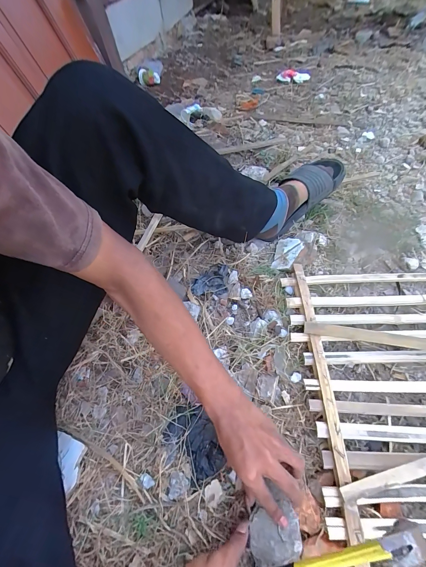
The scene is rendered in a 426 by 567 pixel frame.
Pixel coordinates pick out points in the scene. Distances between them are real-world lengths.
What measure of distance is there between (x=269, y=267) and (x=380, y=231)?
0.292m

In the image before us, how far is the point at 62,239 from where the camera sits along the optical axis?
24.8 cm

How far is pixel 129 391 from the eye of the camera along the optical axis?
1.497 ft

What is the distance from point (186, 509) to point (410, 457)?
31.4 cm

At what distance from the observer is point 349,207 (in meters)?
0.679

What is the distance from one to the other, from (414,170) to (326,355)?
0.696 m

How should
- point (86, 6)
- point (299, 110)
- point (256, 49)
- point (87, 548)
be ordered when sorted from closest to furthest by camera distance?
1. point (87, 548)
2. point (86, 6)
3. point (299, 110)
4. point (256, 49)

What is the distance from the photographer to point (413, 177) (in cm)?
75.8

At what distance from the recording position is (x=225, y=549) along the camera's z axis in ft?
0.942

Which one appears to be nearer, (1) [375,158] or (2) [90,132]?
(2) [90,132]

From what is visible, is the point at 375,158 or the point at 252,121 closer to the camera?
the point at 375,158

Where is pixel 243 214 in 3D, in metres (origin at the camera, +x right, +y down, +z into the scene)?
(0.060, -0.134, 0.506)

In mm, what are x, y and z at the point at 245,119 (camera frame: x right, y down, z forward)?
(125, -642, 1016)

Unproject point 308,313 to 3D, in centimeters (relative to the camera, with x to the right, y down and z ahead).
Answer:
(17.9, 5.6, 48.9)

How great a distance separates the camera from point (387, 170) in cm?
78.3

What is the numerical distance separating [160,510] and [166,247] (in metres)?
0.476

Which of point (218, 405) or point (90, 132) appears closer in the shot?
point (90, 132)

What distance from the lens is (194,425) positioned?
410 mm

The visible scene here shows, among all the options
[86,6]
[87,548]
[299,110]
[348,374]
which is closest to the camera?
[87,548]

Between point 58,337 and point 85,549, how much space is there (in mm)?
266

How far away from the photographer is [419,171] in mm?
771

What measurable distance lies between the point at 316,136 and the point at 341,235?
1.593 feet

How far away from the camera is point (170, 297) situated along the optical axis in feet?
1.081
